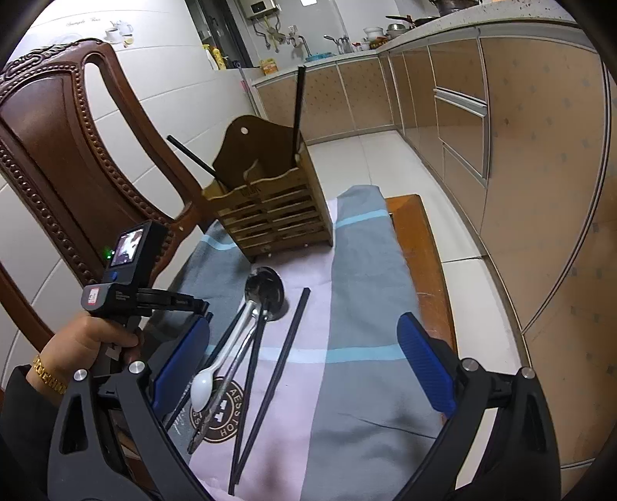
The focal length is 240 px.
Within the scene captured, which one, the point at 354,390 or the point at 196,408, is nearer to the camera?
the point at 354,390

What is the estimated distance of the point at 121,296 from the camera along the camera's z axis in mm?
167

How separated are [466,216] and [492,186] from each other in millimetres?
264

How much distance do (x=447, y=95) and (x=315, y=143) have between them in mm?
1646

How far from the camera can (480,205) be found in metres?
0.639

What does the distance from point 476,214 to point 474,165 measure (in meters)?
0.182

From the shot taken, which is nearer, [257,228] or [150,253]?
[150,253]

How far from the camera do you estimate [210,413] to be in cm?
19.6

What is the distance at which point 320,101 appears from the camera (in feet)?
5.939

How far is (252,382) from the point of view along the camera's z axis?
215mm

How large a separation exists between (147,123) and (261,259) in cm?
34.4

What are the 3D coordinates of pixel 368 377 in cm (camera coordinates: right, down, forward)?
(5.4, 10.9, 17.9)

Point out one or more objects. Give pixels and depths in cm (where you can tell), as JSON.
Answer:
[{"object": "carved wooden chair", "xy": [58, 147]}, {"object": "slatted wooden utensil holder", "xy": [276, 216], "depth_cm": 30.9}, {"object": "small wooden table", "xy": [420, 247], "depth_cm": 28.1}, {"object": "metal ladle", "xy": [264, 293], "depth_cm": 27.4}, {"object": "white plastic spoon", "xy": [203, 391], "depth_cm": 20.9}]

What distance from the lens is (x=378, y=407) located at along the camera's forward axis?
15.4 centimetres

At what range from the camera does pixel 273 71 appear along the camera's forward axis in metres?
1.978

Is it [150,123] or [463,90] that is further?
[463,90]

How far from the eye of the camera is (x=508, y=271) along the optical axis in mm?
499

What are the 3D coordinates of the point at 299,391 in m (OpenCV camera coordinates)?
(-0.006, 0.130, 0.192)
